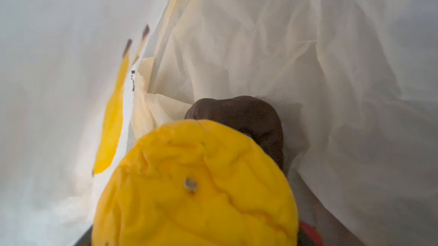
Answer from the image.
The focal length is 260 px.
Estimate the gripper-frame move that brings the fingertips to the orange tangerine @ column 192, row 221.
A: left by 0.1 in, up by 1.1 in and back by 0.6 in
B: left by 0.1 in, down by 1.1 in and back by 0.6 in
A: left by 0.1 in, up by 1.1 in and back by 0.6 in
